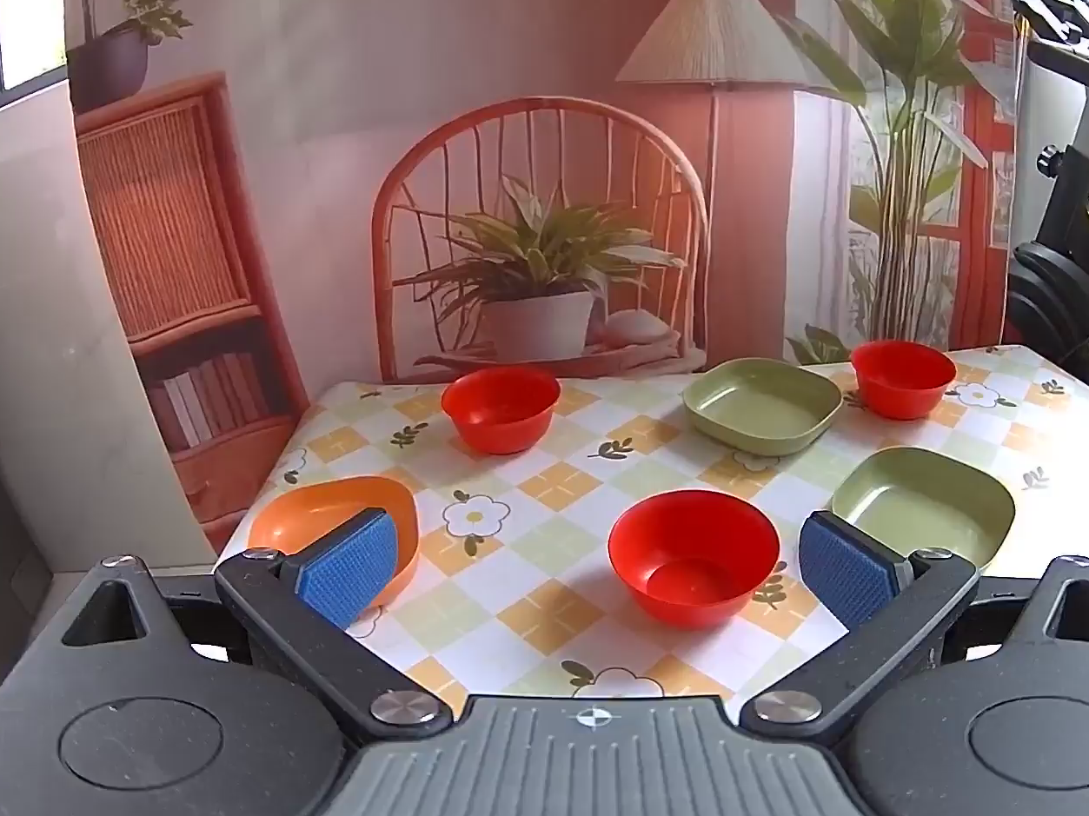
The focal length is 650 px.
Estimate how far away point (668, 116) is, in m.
0.71
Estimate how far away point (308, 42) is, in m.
0.58
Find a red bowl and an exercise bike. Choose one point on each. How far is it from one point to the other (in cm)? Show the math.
Red bowl: pixel (503, 399), depth ≈ 67.6 cm
Exercise bike: pixel (1073, 305), depth ≈ 82.7 cm
Offset in the image plane ≈ 86.7 cm
Depth offset = 82.7 − 67.6 = 15.1 cm
Distance = √(offset in the image plane² + depth offset²) = √(86.7² + 15.1²) = 88.0 cm
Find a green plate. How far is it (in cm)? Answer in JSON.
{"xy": [909, 497], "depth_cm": 50.4}
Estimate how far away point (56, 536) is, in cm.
105.6
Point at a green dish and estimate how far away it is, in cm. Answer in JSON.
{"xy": [769, 407], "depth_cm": 66.9}
